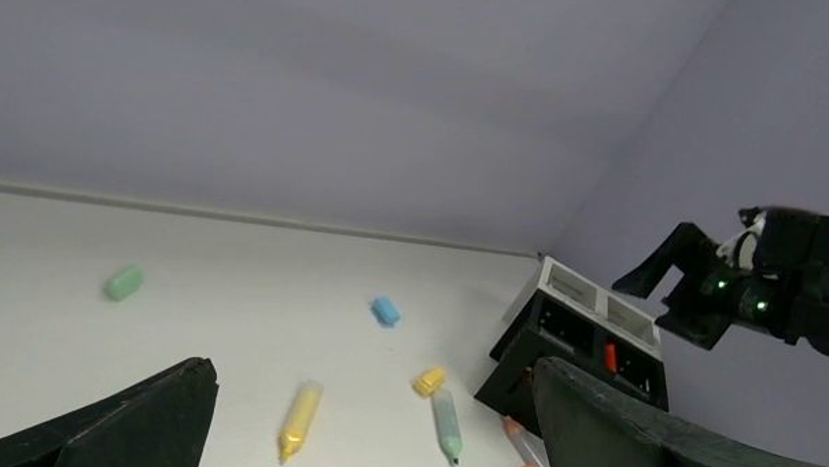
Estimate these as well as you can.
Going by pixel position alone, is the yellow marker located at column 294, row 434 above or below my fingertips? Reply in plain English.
The yellow marker located at column 294, row 434 appears below the fingertips in the picture.
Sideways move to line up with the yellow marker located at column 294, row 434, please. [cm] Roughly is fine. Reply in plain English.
Lining my fingers up with the yellow marker located at column 294, row 434 takes a sideways move of 9 centimeters left.
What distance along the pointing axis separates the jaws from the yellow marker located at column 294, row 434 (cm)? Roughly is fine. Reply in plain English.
The yellow marker located at column 294, row 434 lies ahead of the gripper tips, along the gripper axis, by 15 centimeters.
